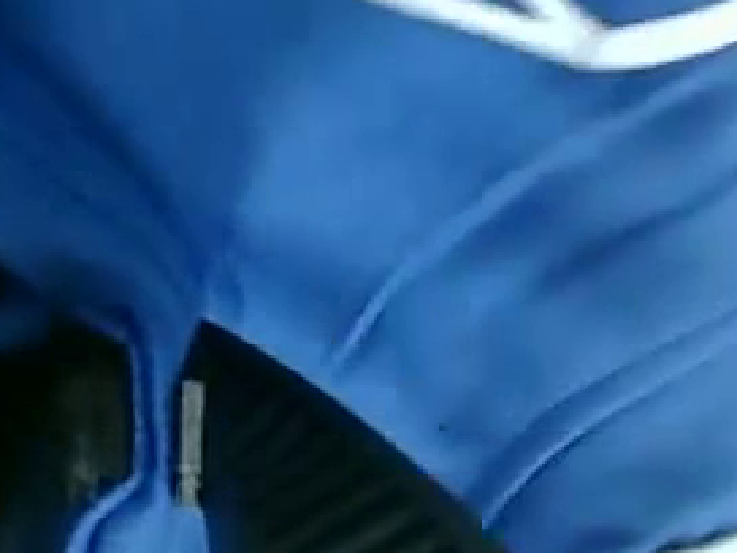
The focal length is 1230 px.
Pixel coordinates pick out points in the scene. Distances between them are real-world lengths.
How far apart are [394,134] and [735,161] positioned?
41mm

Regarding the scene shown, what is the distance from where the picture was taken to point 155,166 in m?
0.140

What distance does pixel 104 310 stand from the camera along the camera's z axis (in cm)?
12.9

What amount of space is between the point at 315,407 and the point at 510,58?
0.052 meters

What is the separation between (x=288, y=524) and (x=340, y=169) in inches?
2.27

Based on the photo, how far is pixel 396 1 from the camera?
0.140m

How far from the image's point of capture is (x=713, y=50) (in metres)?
0.151

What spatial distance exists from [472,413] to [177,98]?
5.8 centimetres

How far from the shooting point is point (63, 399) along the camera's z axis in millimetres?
115

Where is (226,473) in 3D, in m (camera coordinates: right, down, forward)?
(-0.012, 0.017, 0.109)

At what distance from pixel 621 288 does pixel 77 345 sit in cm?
7.1

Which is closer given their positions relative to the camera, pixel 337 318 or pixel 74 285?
pixel 74 285

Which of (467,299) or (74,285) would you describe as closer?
(74,285)

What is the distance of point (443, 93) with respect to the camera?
5.79 inches

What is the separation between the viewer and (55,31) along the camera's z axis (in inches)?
5.21

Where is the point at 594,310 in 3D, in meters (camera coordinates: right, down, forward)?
(0.028, 0.004, 0.162)

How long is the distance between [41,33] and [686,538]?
0.108 meters

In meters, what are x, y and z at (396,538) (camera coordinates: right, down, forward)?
(0.002, 0.020, 0.100)

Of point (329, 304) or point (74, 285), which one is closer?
point (74, 285)

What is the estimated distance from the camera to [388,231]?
0.154m

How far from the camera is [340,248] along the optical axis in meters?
0.153
